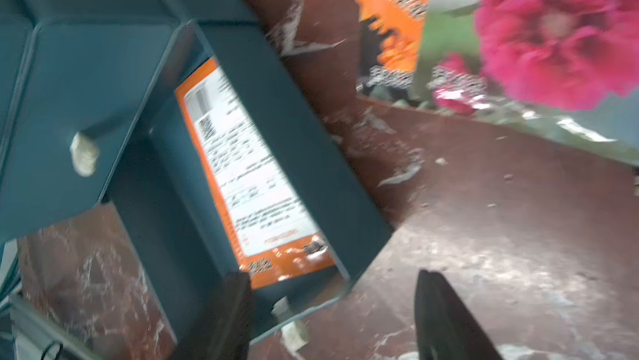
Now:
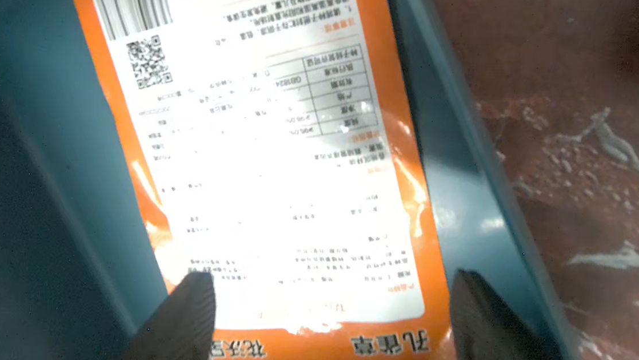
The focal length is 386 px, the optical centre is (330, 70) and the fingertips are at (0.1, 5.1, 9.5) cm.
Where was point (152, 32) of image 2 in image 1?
[206, 115]
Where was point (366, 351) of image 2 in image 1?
[305, 255]
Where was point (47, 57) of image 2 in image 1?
[173, 140]
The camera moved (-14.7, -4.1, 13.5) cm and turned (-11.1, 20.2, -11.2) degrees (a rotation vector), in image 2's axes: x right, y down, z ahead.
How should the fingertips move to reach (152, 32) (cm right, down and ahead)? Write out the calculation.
Match in image 1: (206, 115)
Lens distortion: small
Without the rotation = (206, 115) rotated by (11.1, -20.2, 11.2) degrees = (28, -5)
Disparity in x = 28 − 152 = -124 px
Pixels from centre = 28 − 330 = -302 px
Depth = (focal length × move right − pixels from centre × move ahead) ÷ disparity = (386 × (-14.7) − (-302) × 13.5) ÷ (-124) = (-5674.2 − (-4077)) ÷ (-124) = -1597.2 ÷ (-124) = 12.9 cm
Right of the camera = (x − centre x) × depth ÷ focal length = (152 − 330) × 12.9 ÷ 386 = -5.9 cm
Down from the camera = (y − centre y) × depth ÷ focal length = (32 − 70) × 12.9 ÷ 386 = -1.3 cm
From the fingertips = (right, down, depth) − fingertips = (-5.9, -1.3, 12.9) − (0.1, 5.1, 9.5) = (-6.0, -6.4, 3.4) cm
Between the fingers? no
